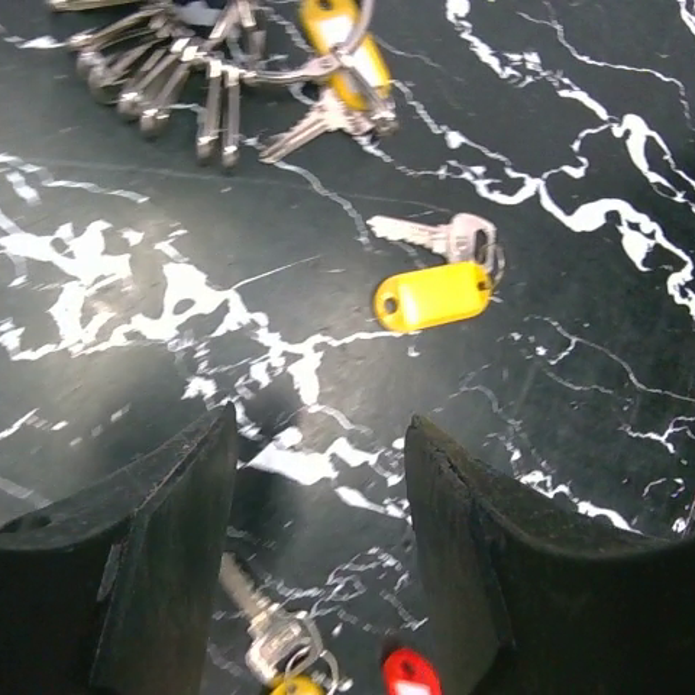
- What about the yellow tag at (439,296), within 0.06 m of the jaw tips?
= no
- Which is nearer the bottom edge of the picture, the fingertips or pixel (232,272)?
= the fingertips
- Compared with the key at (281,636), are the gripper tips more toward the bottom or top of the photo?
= top
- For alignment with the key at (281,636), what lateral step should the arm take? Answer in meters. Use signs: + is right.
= -0.012
